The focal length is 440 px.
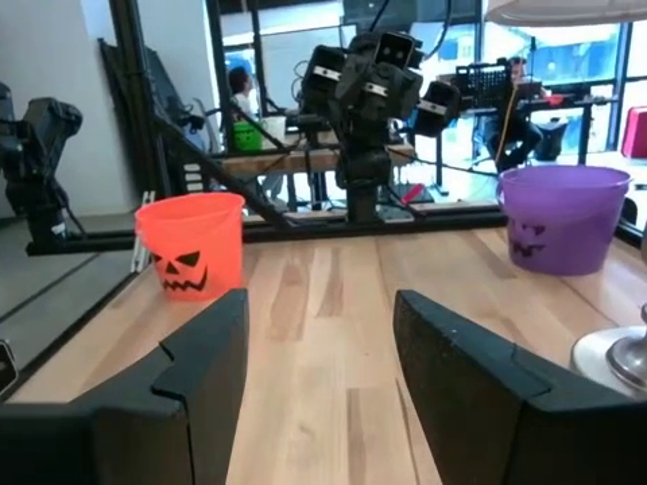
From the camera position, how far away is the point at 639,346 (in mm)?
333

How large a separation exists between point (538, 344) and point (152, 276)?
520mm

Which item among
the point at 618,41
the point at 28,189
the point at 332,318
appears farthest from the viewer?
the point at 618,41

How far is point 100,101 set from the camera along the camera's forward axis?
12.444ft

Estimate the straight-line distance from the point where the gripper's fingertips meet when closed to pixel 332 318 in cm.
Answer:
38.7

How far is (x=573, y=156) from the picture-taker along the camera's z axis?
4285 mm

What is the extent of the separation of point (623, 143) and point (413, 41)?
488.5 centimetres

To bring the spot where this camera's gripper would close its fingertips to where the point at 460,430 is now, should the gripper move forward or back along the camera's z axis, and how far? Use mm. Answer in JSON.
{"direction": "back", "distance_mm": 32}

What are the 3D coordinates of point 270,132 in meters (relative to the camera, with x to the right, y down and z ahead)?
(-0.258, -0.525, 2.086)

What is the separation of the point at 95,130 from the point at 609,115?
4896 mm

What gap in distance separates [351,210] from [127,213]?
389.9 centimetres

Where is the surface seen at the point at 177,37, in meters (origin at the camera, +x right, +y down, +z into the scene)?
(-1.286, -1.805, 3.751)

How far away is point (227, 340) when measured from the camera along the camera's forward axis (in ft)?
0.259

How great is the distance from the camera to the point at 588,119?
417.6 cm

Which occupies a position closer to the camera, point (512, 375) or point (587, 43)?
point (512, 375)

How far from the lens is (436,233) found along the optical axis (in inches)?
29.36

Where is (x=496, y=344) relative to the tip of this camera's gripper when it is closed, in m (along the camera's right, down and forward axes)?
(0.027, 0.000, -0.031)

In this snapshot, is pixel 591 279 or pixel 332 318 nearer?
pixel 332 318

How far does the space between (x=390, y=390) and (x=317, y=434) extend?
7.7 centimetres

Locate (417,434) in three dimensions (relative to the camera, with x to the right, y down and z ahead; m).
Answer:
(0.067, 0.138, 0.322)

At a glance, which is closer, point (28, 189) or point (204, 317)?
point (204, 317)

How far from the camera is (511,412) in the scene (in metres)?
0.063

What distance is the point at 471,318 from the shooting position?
473 mm

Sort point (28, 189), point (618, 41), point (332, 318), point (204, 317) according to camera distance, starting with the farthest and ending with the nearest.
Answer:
point (618, 41), point (28, 189), point (332, 318), point (204, 317)

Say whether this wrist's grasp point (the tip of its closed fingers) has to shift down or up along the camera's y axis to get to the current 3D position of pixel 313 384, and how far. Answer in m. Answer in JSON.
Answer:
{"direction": "down", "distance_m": 0.105}

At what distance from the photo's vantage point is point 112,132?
3.901 metres

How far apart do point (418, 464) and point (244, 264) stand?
1.414 feet
